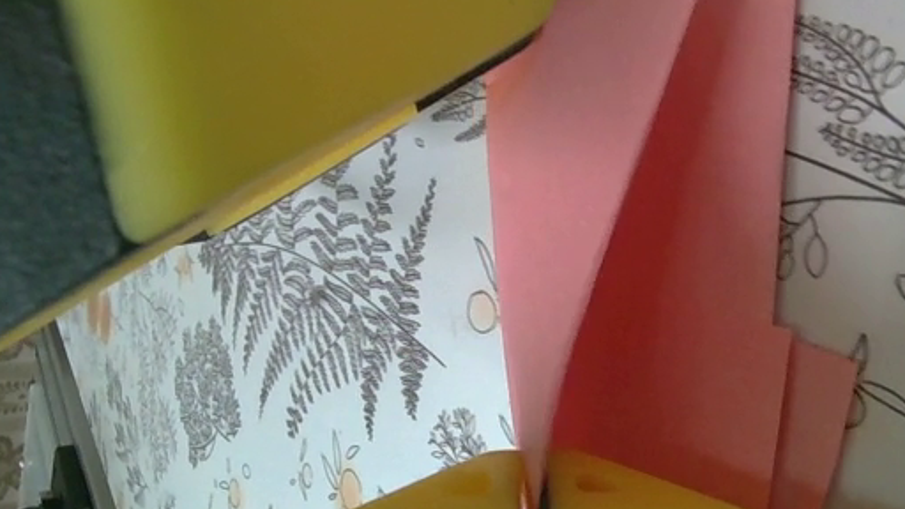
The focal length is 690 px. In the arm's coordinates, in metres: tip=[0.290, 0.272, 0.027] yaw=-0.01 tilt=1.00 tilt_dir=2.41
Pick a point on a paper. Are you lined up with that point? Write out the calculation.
Paper: at (695, 235)
Going straight down, the gripper lands at: (609, 463)
Gap right in the image ≈ 0.020 m
Gap up in the image ≈ 0.032 m
Image right, in the arm's axes = (cos(yaw), sin(yaw)) = (cos(-0.01), sin(-0.01)) = (1.000, -0.010)
Image up, in the arm's axes = (-sin(yaw), cos(yaw)) = (0.010, 1.000)
Move = gap right × image right + gap up × image up = 0.020 × (1.000, -0.010) + 0.032 × (0.010, 1.000) = (0.020, 0.032) m
New position = tip + move = (0.290, 0.272) + (0.020, 0.032) = (0.310, 0.304) m
Length of the move = √(0.020² + 0.032²) = 0.038 m
Lined up (within 0.02 m)? 0.038 ≥ 0.02, so no
